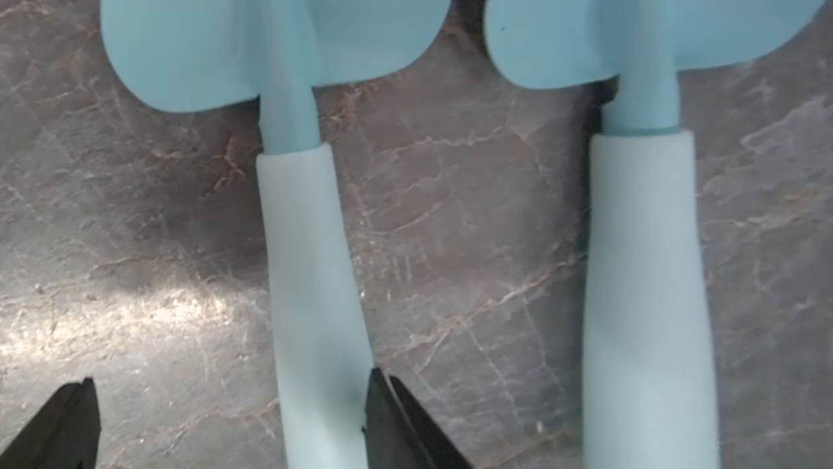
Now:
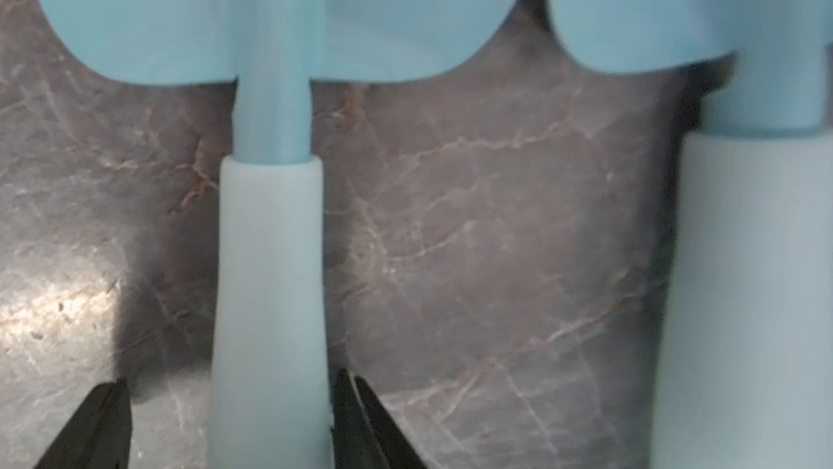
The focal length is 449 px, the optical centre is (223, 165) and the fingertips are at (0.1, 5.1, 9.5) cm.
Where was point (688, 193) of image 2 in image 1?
[597, 179]
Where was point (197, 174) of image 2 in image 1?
[228, 163]
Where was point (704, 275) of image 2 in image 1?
[608, 240]
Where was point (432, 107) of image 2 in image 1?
[406, 114]
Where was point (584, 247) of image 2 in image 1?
[525, 224]
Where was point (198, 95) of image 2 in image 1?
[230, 109]
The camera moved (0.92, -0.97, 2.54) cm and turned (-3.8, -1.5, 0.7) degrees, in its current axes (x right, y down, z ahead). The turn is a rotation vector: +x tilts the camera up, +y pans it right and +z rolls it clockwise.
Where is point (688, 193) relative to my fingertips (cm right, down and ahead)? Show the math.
In image 1: (597, 179)
Lens distortion: small
Without the rotation = (597, 179) rotated by (3.8, 1.5, -0.7) degrees = (618, 144)
Disparity in x = 618 - 688 = -70 px
Pixels from centre = 618 - 223 = 395 px
Depth = (focal length * move right - pixels from centre * move ahead) / disparity = (449 * 0.92 - 395 * 2.54) / (-70) = (413.08 - 1003.3) / (-70) = -590.22 / (-70) = 8.4 cm
Right of the camera = (x - centre x) * depth / focal length = (688 - 223) * 8.4 / 449 = 8.7 cm
Down from the camera = (y - centre y) * depth / focal length = (193 - 165) * 8.4 / 449 = 0.5 cm
Offset = (right, down, depth) - fingertips = (8.7, 0.5, 8.4) - (0.1, 5.1, 9.5) = (8.6, -4.6, -1.1) cm
Is that point where the fingertips would close? no
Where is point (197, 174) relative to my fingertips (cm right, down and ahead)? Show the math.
In image 1: (228, 163)
Lens distortion: small
Without the rotation = (228, 163) rotated by (3.8, 1.5, -0.7) degrees = (240, 133)
Disparity in x = 240 - 197 = 43 px
Pixels from centre = 240 - 223 = 17 px
Depth = (focal length * move right - pixels from centre * move ahead) / disparity = (449 * 0.92 - 17 * 2.54) / 43 = (413.08 - 43.18) / 43 = 369.9 / 43 = 8.6 cm
Right of the camera = (x - centre x) * depth / focal length = (197 - 223) * 8.6 / 449 = -0.5 cm
Down from the camera = (y - centre y) * depth / focal length = (174 - 165) * 8.6 / 449 = 0.2 cm
Offset = (right, down, depth) - fingertips = (-0.5, 0.2, 8.6) - (0.1, 5.1, 9.5) = (-0.6, -4.9, -0.9) cm
Is that point where the fingertips would close? no
